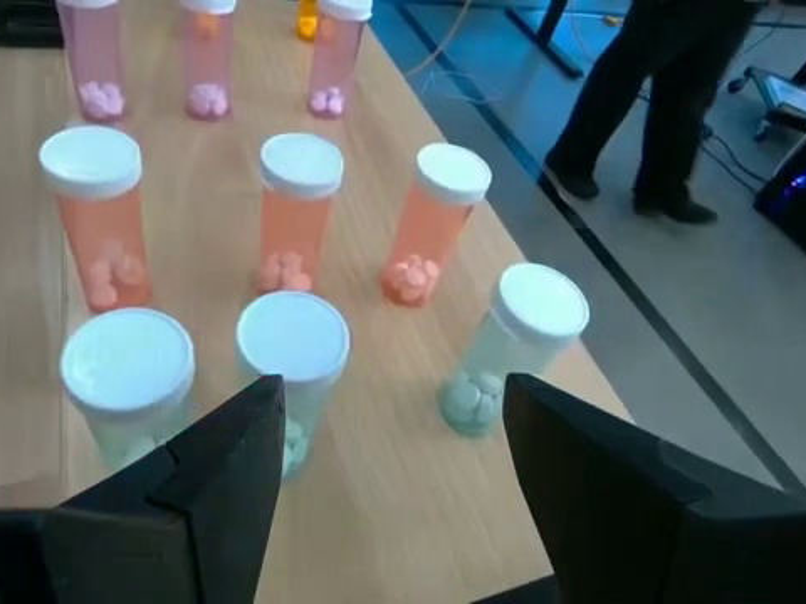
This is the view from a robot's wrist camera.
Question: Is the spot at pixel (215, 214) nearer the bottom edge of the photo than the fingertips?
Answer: No

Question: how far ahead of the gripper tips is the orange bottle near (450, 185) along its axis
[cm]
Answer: 8.7 cm

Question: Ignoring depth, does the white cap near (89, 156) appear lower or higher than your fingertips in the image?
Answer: Higher

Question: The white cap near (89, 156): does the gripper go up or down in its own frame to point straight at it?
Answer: Up

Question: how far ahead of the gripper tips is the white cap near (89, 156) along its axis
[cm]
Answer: 6.1 cm

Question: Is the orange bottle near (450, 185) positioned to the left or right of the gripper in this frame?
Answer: Right

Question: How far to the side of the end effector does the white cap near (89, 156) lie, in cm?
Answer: Left 8.4 cm

